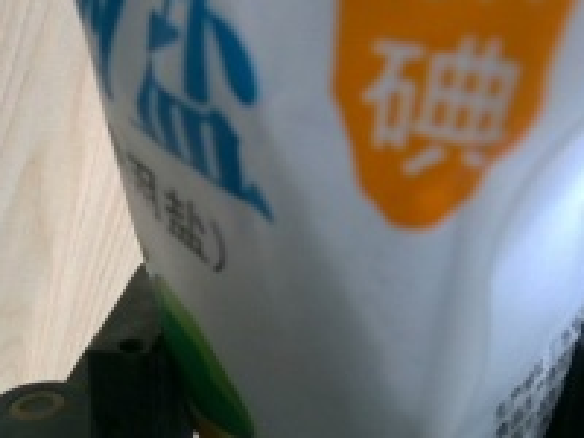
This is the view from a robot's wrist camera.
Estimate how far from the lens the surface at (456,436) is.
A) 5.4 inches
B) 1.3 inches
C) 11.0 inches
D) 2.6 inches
D

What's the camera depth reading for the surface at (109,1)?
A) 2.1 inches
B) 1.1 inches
A

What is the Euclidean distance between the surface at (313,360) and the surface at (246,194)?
0.7 inches

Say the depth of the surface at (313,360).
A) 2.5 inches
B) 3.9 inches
A

